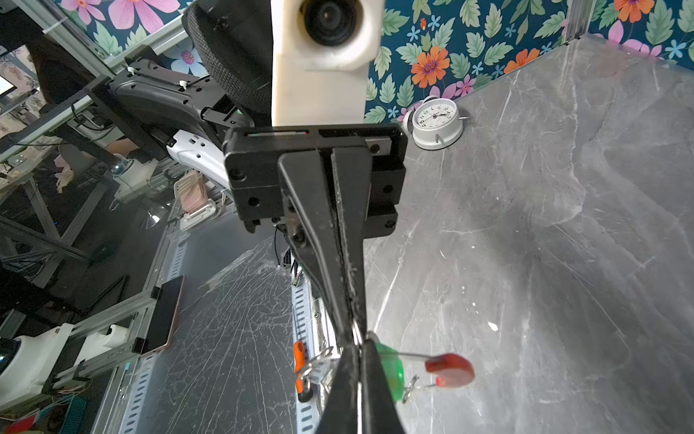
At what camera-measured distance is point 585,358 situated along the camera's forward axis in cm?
30.3

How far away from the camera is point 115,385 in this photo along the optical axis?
1.940 ft

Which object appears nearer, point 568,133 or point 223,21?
point 223,21

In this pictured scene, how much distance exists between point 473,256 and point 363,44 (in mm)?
404

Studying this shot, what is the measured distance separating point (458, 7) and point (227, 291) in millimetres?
811

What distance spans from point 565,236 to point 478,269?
13.6cm

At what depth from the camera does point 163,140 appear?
0.376 m

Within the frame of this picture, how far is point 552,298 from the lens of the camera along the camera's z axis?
1.140 feet

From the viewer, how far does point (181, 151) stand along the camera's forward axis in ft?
1.264

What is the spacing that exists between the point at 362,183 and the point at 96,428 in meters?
0.777

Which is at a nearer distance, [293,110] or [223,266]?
[293,110]

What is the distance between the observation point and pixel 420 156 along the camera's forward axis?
0.590 m

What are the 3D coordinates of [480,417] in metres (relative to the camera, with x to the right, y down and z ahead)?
(0.165, 0.232, 0.318)

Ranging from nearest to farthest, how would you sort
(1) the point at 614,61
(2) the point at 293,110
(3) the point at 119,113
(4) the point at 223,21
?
(2) the point at 293,110
(4) the point at 223,21
(3) the point at 119,113
(1) the point at 614,61

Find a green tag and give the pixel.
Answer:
(392, 367)

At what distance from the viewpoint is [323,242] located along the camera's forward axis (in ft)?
0.350

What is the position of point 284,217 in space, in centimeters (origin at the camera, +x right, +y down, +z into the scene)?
(-3.9, 0.0, 16.4)

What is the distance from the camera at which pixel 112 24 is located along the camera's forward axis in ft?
1.610
